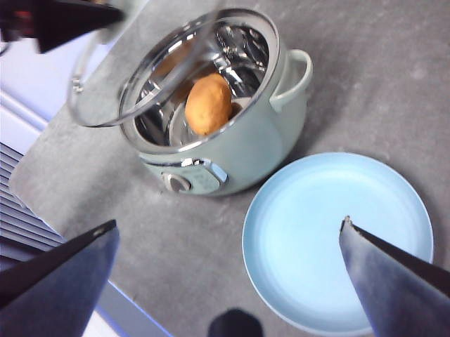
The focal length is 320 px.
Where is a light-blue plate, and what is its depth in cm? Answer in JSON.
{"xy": [292, 258], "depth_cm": 37.3}
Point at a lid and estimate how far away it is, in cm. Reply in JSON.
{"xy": [93, 100], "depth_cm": 77.1}
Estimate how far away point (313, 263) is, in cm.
36.0
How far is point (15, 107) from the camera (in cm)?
123.6
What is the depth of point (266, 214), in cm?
41.1
